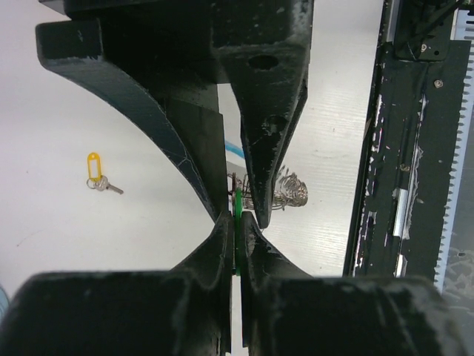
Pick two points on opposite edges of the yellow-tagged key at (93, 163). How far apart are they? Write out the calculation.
Physical span ≈ 4.8 cm
Opposite edges: (93, 152), (95, 181)
Apparent span = √((95 − 93)² + (181 − 152)²) = 29 px
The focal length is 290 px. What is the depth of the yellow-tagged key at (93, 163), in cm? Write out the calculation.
Distance = focal length × physical span / apparent span = 290 × 4.8 / 29 = 48.0 cm
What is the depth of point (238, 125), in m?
0.446
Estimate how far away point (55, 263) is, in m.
0.495
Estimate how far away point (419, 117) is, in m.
0.409
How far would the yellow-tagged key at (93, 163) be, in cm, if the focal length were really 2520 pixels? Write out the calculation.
Distance = focal length × physical span / apparent span = 2520 × 4.8 / 29 = 417.1 cm
